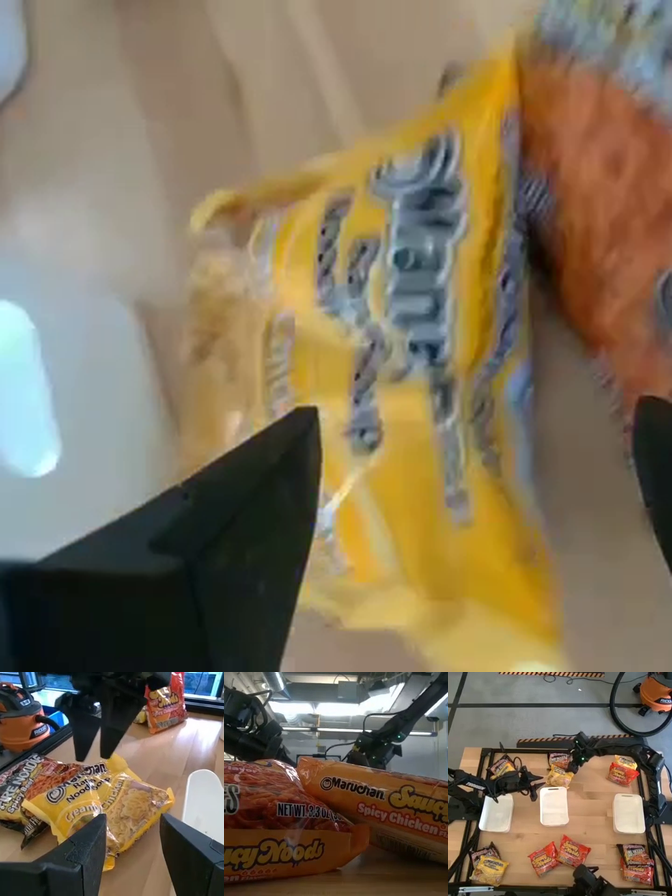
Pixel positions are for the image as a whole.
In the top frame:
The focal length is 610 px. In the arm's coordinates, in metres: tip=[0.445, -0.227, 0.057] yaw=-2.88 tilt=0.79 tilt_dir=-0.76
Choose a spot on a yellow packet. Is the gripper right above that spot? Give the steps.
Yellow packet: pixel (398, 403)
Where the gripper would land: (531, 452)
Gap right in the image ~ -0.023 m
Gap up in the image ~ 0.009 m
Image right, in the arm's axes = (cos(yaw), sin(yaw)) = (cos(-2.88), sin(-2.88)) = (-0.966, -0.259)
Image up, in the arm's axes = (-sin(yaw), cos(yaw)) = (0.259, -0.966)
Move = gap right * image right + gap up * image up = -0.023 * (-0.966, -0.259) + 0.009 * (0.259, -0.966) = (0.025, -0.003) m
Goal = tip + move = (0.445, -0.227) + (0.025, -0.003) = (0.470, -0.230) m
Distance to move = sqrt(0.025**2 + (-0.003)**2) = 0.025 m
Lined up (within 0.02 m)? 0.025 >= 0.02, so no
